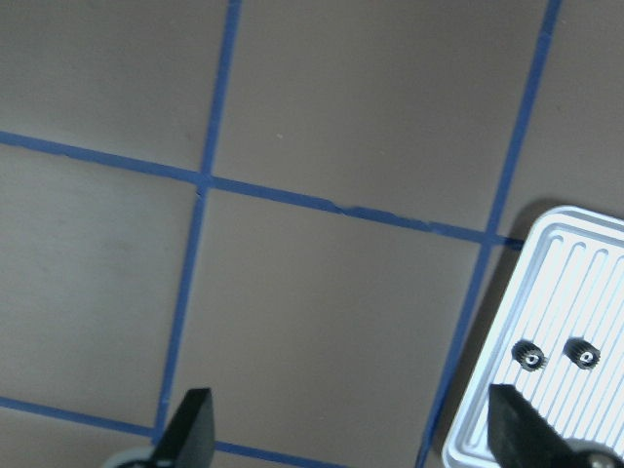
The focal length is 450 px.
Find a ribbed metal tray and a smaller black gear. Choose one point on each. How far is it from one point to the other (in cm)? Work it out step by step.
Ribbed metal tray: at (564, 294), depth ≈ 38.3 cm
Smaller black gear: at (527, 353), depth ≈ 38.3 cm
Difference in the image plane ≈ 5.8 cm
Depth difference = 38.3 − 38.3 = 0.0 cm
Straight-line distance = √(difference in the image plane² + depth difference²) = √(5.8² + 0.0²) = 5.8 cm
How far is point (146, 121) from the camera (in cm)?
36.3
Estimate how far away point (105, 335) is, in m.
0.400
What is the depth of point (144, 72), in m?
0.356
